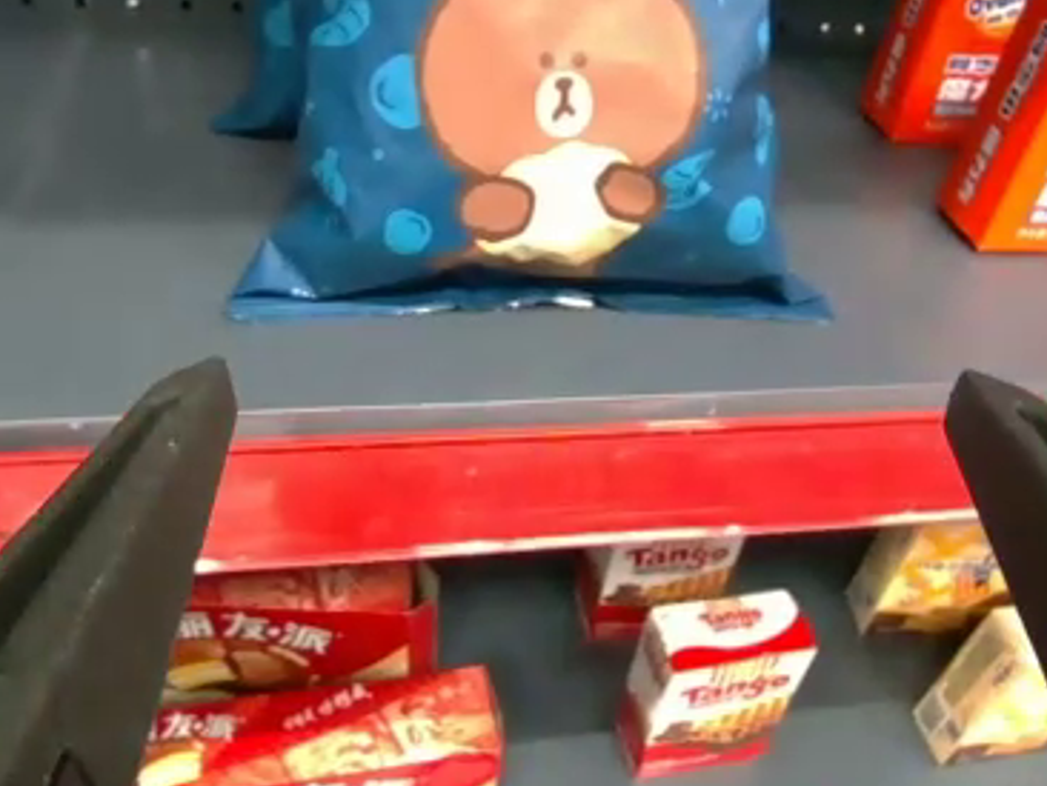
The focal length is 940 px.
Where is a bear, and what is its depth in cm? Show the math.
Position in the image: (510, 107)
Edges: (425, 91), (702, 104)
Apparent span = √((702 − 425)² + (104 − 91)²) = 277 px
Real span ≈ 8.3 cm
Distance = focal length × real span / apparent span = 940 × 8.3 / 277 = 28.2 cm
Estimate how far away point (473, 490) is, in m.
0.29
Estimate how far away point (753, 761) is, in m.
0.67
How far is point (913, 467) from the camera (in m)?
0.32
